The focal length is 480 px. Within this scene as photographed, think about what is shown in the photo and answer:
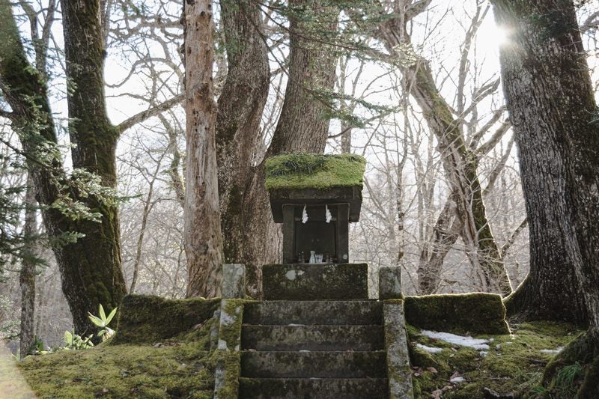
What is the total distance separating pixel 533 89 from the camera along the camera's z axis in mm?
4789

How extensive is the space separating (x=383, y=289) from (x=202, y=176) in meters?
3.27

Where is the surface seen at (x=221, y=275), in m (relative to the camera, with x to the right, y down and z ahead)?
(-1.10, 1.07, 6.73)

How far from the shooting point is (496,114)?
1222cm

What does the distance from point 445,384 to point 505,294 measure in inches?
277

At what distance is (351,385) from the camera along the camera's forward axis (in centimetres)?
399

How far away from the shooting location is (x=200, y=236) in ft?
22.0

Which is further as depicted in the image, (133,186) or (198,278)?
(133,186)

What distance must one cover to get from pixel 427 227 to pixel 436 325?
28.7 ft

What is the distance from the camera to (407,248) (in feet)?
55.5

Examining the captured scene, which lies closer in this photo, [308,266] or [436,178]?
[308,266]

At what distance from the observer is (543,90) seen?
179 inches

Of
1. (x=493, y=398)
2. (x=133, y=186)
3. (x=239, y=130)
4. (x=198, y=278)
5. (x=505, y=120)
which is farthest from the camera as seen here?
(x=133, y=186)

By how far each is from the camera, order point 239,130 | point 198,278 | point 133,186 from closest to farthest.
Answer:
point 198,278 → point 239,130 → point 133,186

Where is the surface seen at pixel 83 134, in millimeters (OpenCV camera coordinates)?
(-3693, -1114, 8203)

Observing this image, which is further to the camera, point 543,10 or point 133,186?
point 133,186

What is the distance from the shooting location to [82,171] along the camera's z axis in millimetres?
6238

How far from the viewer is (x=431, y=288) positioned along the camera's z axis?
1199cm

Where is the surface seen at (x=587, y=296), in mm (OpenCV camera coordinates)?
(2129, 720, 3549)

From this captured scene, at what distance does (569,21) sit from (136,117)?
8.81 meters

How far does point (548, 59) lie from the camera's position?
14.9ft

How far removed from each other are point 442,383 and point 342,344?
923 millimetres

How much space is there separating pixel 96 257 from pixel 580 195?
672cm
